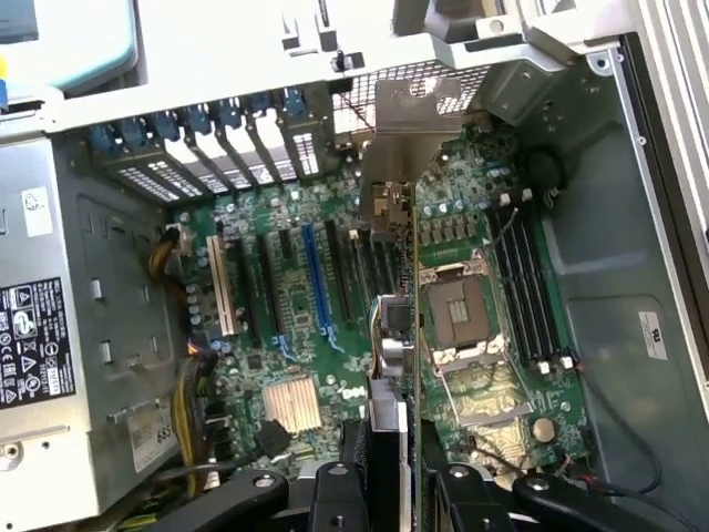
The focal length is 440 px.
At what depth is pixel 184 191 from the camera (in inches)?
14.32

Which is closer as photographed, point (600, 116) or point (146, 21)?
point (600, 116)

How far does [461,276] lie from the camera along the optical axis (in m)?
0.386

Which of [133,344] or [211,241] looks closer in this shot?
[133,344]

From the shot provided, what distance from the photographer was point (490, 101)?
33.7 centimetres

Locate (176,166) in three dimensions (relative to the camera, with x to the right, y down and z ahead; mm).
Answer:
(-127, -75, 312)

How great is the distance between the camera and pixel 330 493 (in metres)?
0.088

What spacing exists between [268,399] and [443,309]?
16.9 cm

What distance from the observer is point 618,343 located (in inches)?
12.35

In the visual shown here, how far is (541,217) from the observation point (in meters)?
0.392

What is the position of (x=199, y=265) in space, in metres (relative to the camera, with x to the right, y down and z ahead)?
(-0.134, -0.005, 0.379)

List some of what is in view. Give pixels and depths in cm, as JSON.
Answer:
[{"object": "motherboard", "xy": [443, 212], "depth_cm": 38.7}]

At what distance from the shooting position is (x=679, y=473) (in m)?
0.267

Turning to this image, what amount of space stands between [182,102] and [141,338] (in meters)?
0.164

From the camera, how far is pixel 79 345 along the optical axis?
0.233 m

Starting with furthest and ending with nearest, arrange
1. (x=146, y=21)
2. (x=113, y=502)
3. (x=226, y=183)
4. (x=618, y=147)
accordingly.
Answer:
1. (x=146, y=21)
2. (x=226, y=183)
3. (x=618, y=147)
4. (x=113, y=502)

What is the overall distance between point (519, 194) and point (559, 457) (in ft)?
0.756

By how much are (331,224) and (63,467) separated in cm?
25.1
